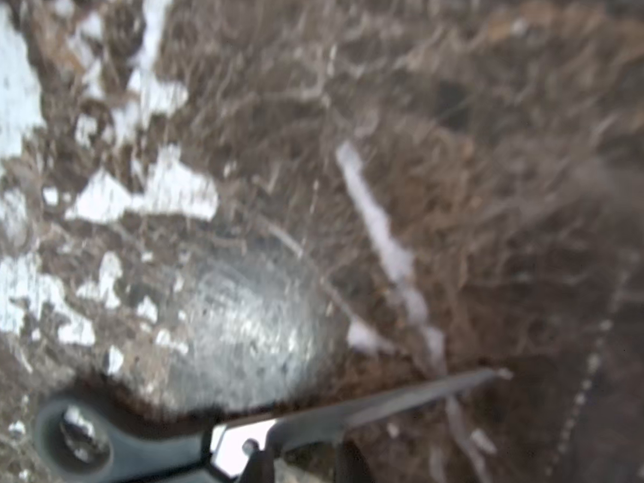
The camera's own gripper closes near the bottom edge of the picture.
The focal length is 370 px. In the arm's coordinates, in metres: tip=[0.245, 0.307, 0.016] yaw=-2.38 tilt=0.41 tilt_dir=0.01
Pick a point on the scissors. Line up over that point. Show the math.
Scissors: at (168, 458)
Going straight down, the gripper lands at: (305, 453)
Offset right in the picture ≈ -0.042 m
Offset up in the picture ≈ -0.008 m
Picture right, in the arm's axes = (cos(yaw), sin(yaw)) = (cos(-2.38), sin(-2.38)) = (-0.724, -0.690)
Picture up, in the arm's axes = (-sin(yaw), cos(yaw)) = (0.690, -0.724)
Move = offset right × picture right + offset up × picture up = -0.042 × (-0.724, -0.690) + (-0.008) × (0.690, -0.724) = (0.025, 0.035) m
Target = tip + move = (0.245, 0.307) + (0.025, 0.035) = (0.270, 0.342) m
Distance to move = √(0.025² + 0.035²) = 0.043 m
Already lined up (within 0.02 m)? 0.043 ≥ 0.02, so no
